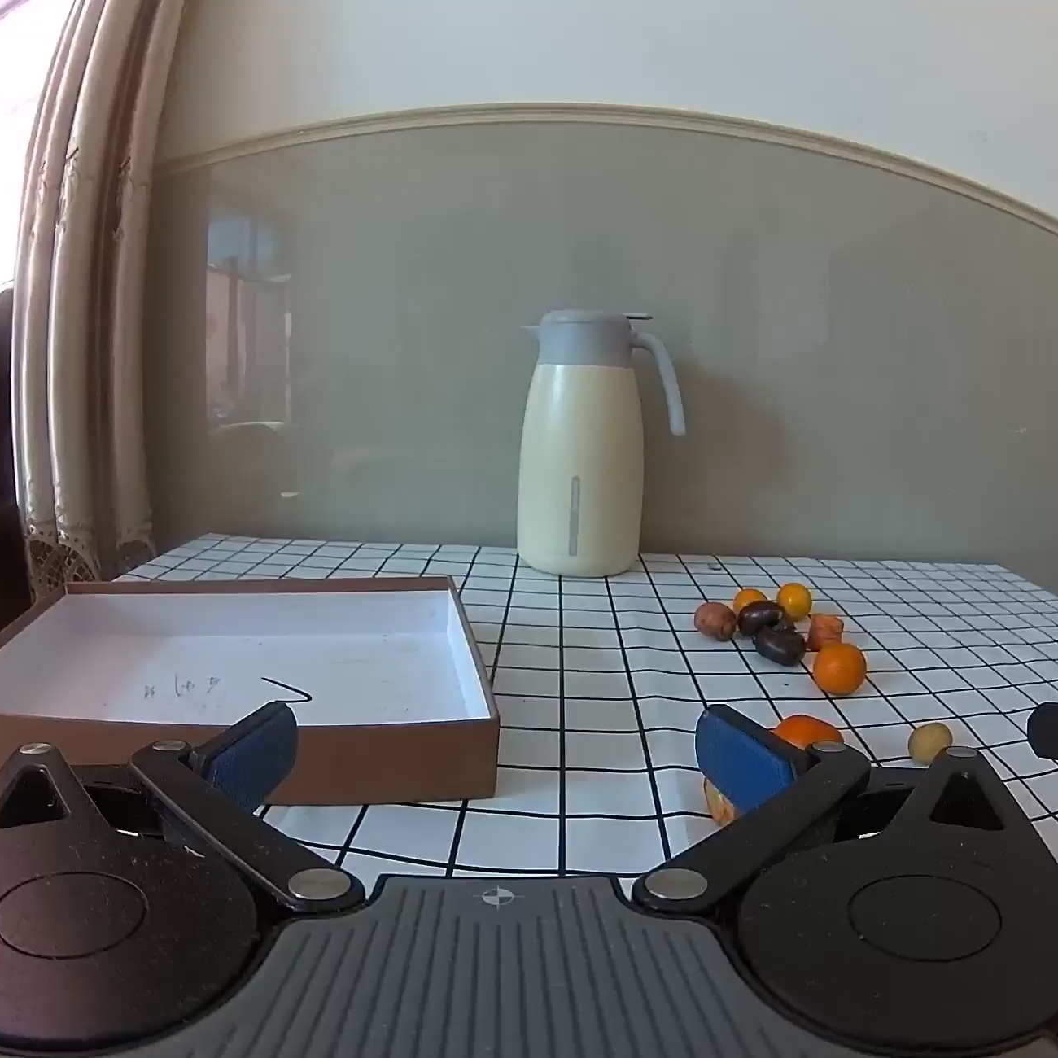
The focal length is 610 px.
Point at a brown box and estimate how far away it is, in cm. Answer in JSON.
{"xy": [102, 670], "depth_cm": 37.4}
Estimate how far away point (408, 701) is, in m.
0.372
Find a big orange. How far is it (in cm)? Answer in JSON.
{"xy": [840, 662], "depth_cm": 36.9}
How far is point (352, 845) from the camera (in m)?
0.247
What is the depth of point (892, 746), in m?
0.308
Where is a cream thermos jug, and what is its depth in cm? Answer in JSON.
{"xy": [582, 431], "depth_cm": 58.7}
